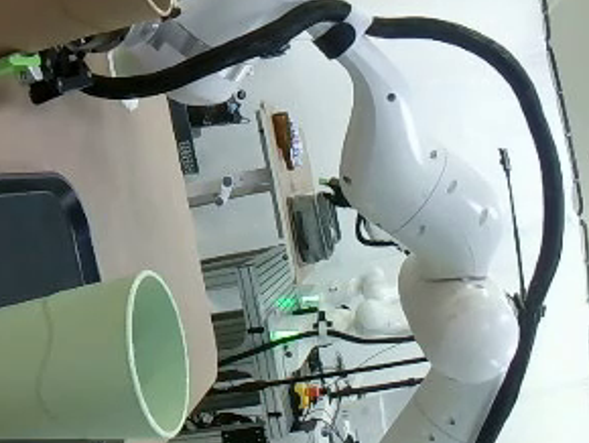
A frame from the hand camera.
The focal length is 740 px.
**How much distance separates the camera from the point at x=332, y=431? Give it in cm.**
266.6

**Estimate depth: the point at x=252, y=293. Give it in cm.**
235.9

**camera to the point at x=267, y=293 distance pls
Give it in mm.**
2491

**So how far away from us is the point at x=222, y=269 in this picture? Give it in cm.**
245.8

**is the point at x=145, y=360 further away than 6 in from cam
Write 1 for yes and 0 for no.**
1

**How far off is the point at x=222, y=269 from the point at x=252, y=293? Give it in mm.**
163

